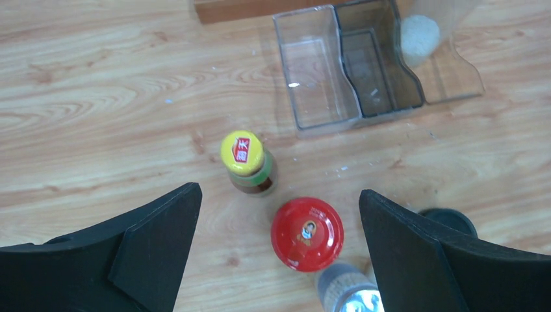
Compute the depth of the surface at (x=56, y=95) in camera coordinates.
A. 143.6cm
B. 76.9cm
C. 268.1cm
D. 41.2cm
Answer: D.
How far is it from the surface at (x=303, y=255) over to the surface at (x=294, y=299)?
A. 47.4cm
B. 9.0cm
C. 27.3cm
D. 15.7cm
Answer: D.
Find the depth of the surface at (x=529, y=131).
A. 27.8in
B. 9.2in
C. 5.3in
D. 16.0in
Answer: D.
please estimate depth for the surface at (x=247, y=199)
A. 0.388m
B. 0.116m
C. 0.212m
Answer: A.
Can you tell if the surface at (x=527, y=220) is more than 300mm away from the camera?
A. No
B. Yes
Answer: B.
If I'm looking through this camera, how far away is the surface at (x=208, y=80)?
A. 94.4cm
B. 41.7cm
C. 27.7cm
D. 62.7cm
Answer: B.
